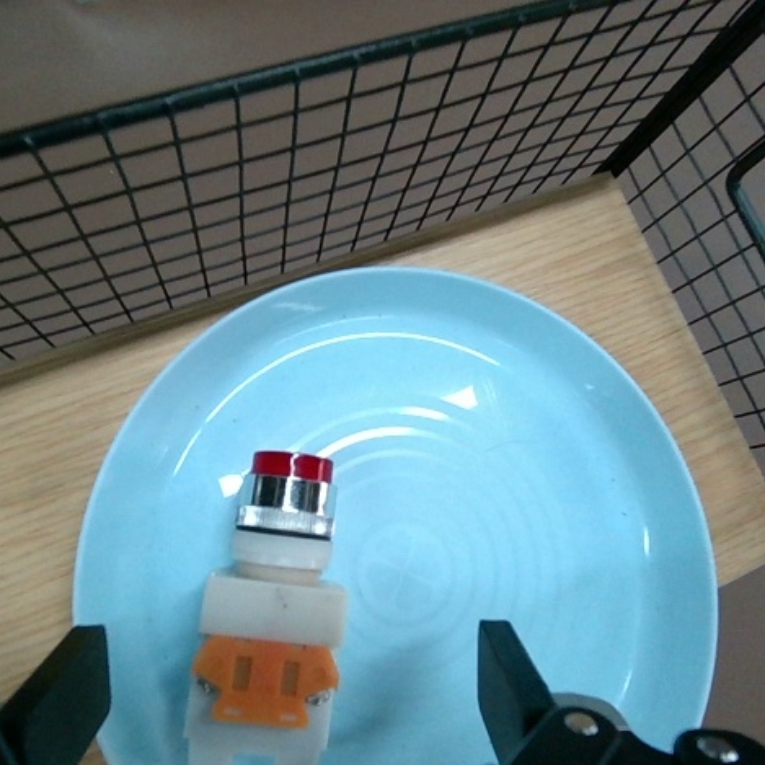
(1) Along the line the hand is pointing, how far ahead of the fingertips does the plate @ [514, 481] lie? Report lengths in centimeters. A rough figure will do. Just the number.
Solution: 5
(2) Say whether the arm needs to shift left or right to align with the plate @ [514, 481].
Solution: right
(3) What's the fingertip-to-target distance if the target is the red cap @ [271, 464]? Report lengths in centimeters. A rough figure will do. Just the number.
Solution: 5
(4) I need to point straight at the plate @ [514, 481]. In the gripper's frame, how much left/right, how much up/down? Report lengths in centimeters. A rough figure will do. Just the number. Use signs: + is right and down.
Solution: [7, -3]
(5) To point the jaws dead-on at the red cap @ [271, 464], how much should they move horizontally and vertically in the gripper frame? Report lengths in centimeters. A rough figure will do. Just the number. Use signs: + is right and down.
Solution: [-1, -4]
